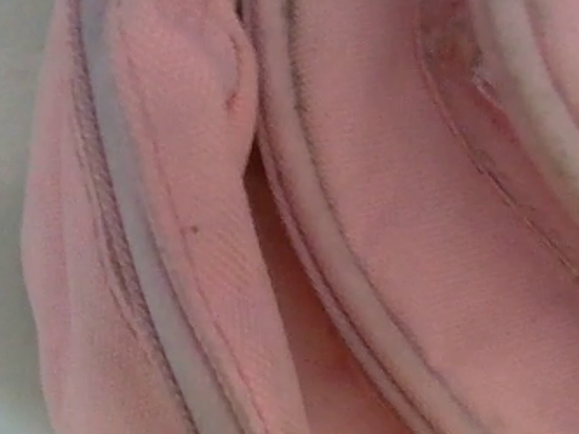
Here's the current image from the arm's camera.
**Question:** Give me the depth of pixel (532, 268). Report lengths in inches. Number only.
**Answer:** 5.0

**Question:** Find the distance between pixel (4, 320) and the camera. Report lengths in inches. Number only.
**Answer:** 5.1

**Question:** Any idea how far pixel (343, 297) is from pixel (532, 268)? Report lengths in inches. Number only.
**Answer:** 1.5

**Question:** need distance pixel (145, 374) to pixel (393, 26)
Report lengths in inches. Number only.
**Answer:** 3.2

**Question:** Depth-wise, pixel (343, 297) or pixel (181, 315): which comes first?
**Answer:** pixel (181, 315)

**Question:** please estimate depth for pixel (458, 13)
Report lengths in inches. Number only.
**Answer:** 5.1

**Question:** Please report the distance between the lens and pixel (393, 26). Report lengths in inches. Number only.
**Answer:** 5.1

